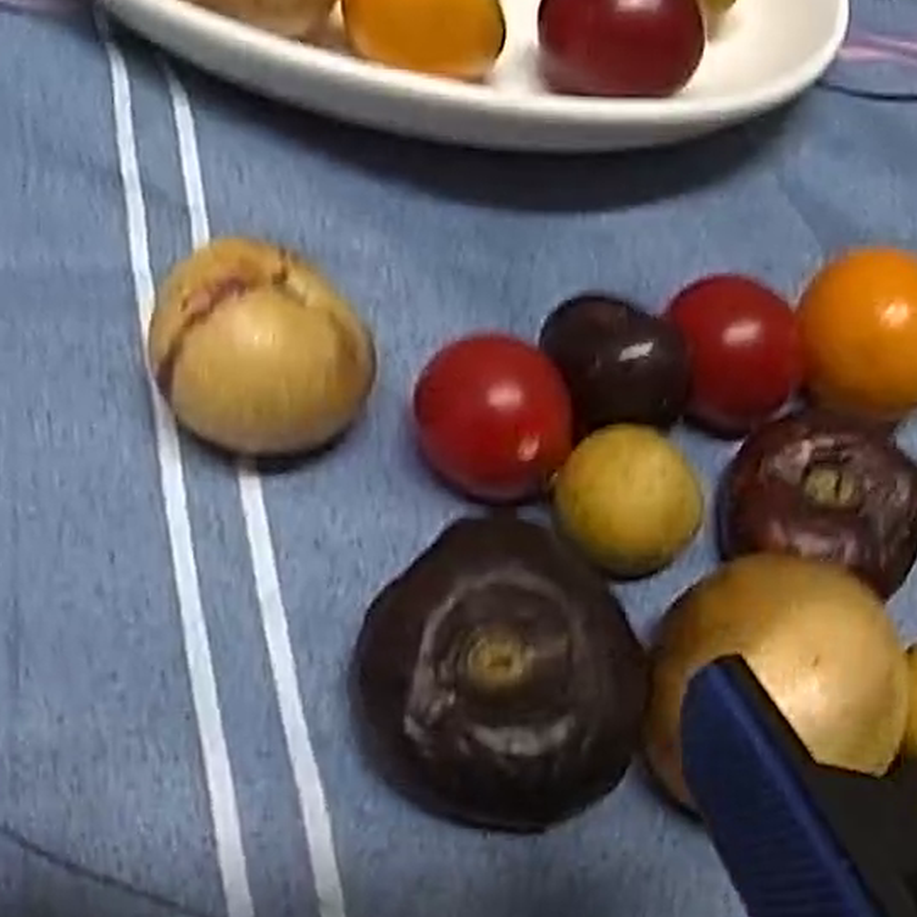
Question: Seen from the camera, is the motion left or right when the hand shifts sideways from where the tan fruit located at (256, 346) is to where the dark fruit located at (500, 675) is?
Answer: right

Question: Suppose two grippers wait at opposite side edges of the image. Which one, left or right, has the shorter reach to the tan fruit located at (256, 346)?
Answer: left

